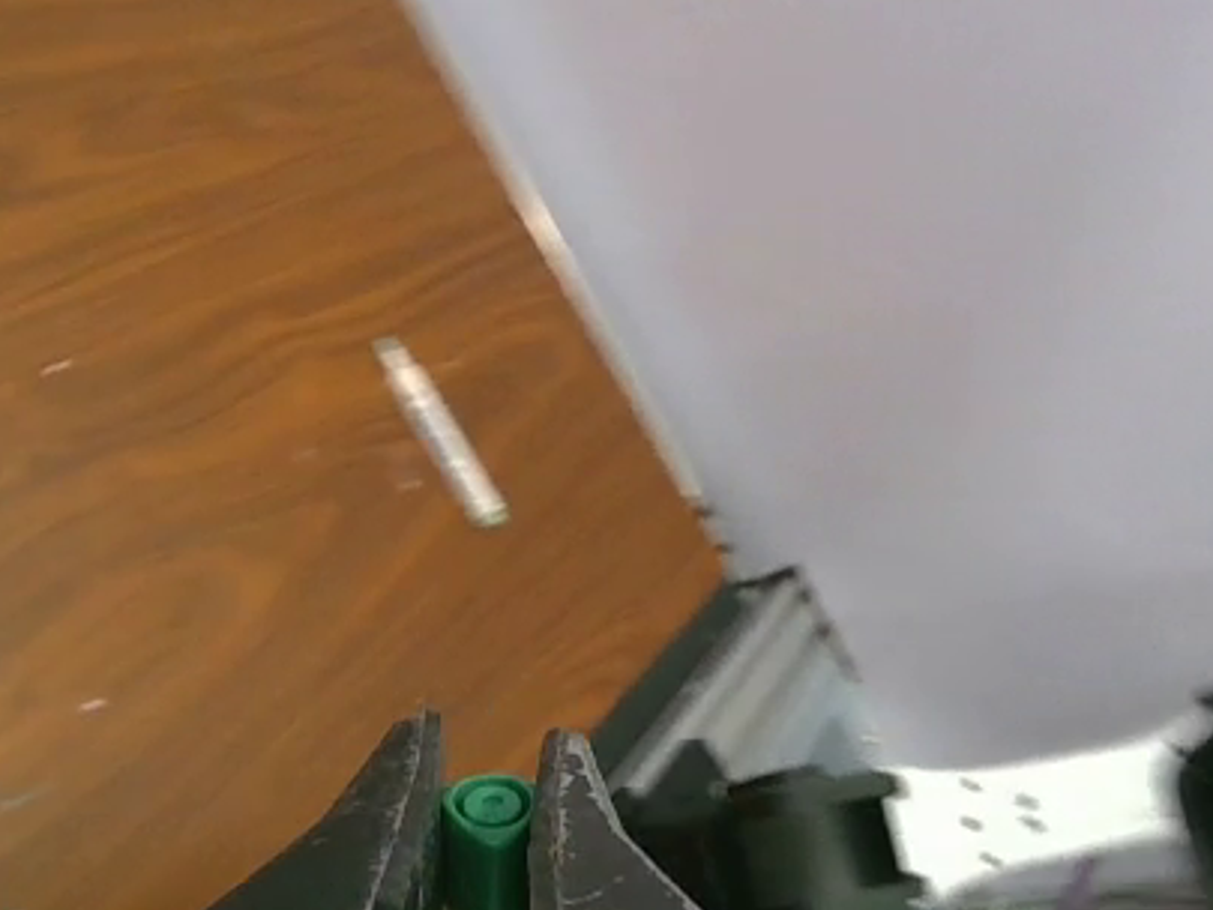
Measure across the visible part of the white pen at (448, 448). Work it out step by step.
Physical span ≈ 11.4 cm
Edges: (383, 340), (495, 524)
Span in pixels = √((495 - 383)² + (524 - 340)²) = 215 px
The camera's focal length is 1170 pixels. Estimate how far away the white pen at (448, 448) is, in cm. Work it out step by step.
Depth = focal length × physical span / span in pixels = 1170 × 11.4 / 215 = 62.0 cm
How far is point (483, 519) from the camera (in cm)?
62.8
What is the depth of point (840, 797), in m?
0.53
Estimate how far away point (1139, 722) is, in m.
0.75
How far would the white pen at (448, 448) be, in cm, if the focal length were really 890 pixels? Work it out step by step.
Depth = focal length × physical span / span in pixels = 890 × 11.4 / 215 = 47.2 cm
